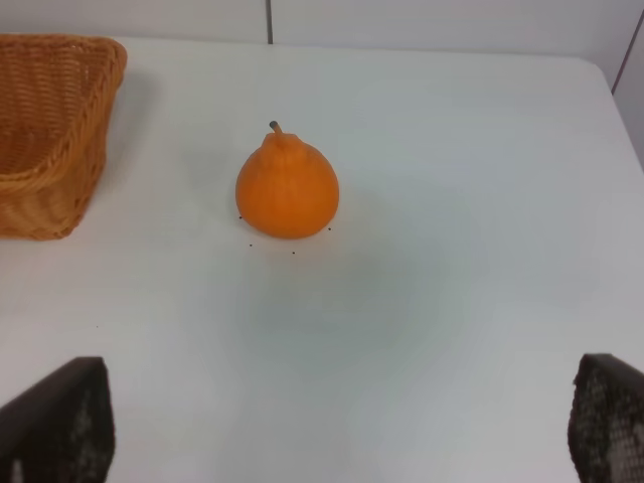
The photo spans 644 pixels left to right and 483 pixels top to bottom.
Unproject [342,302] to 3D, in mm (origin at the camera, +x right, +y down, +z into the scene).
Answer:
(17, 43, 458)

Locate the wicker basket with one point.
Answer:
[49,151]

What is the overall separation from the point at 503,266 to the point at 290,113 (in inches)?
10.85

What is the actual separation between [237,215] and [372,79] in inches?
9.69

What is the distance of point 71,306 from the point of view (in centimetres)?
46.5

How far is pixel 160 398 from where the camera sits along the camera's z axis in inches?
16.13

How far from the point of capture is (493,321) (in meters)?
0.443

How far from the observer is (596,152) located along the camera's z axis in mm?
572

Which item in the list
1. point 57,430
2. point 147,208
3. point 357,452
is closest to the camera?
point 57,430

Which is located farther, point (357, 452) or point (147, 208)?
point (147, 208)

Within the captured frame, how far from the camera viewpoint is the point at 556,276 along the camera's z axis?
47.0cm

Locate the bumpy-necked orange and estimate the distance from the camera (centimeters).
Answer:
(289,190), 46.3 centimeters

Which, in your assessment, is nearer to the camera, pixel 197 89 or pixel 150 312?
pixel 150 312

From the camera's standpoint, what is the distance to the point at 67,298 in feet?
1.544

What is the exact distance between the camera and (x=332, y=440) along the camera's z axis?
386 mm

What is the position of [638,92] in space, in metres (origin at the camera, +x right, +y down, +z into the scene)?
(0.374, -0.180, 0.719)

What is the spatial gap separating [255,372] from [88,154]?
23.5 centimetres

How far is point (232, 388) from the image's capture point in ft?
1.353
